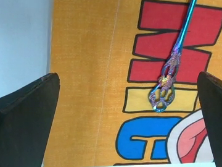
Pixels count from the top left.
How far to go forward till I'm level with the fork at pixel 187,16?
Roughly 6.2 cm.
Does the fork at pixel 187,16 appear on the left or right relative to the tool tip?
Right.
